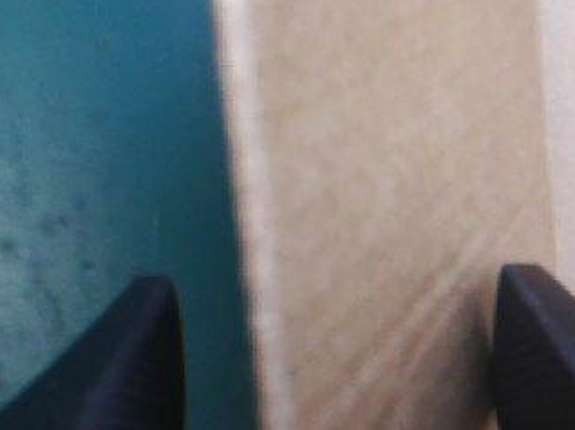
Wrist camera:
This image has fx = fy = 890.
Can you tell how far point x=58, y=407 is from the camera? 3.5 in.
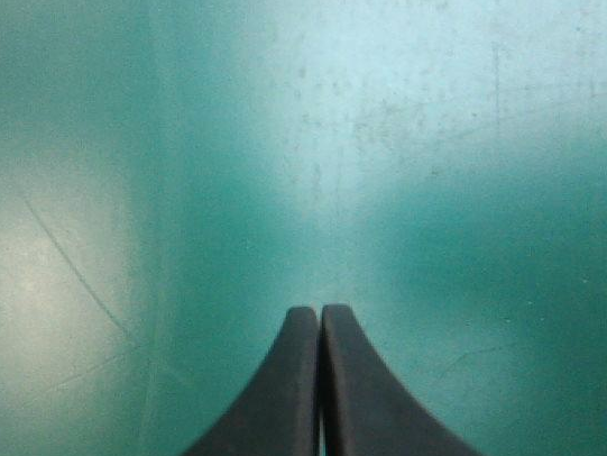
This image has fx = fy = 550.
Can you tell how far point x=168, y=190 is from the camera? 10.0 in.
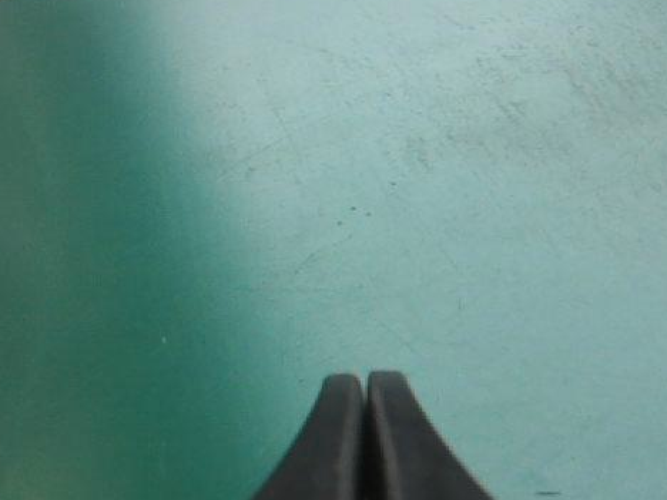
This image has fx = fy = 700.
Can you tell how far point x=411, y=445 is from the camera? 3.6 in.
